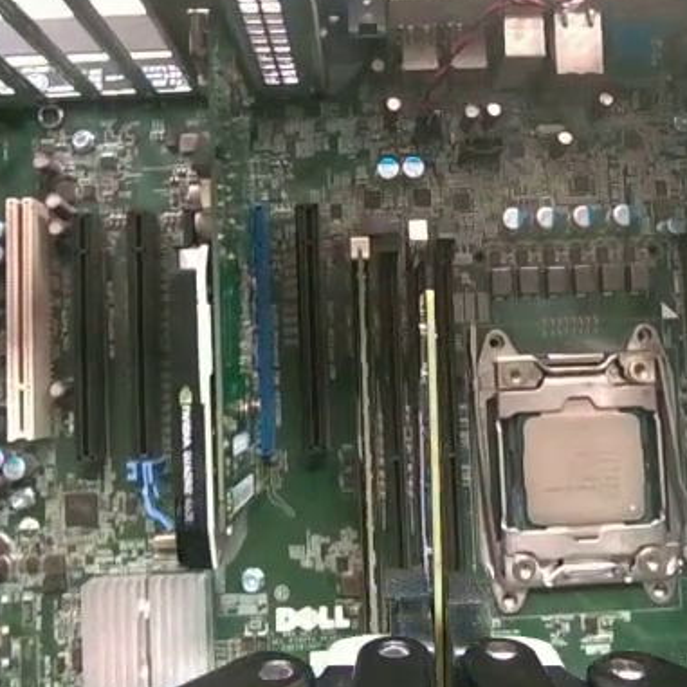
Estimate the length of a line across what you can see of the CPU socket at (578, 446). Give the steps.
True size ≈ 8.4 cm
Endpoints: (572, 354), (588, 584)
Apparent size = √((588 - 572)² + (584 - 354)²) = 231 px
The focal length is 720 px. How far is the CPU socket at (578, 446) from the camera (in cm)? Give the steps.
Distance from the camera = focal length · true size / apparent size = 720 · 8.4 / 231 = 26.2 cm
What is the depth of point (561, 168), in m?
0.28
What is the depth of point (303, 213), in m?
0.26
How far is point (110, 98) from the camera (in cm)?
26.8
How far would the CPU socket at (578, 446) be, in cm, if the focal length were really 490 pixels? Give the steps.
Distance from the camera = focal length · true size / apparent size = 490 · 8.4 / 231 = 17.8 cm
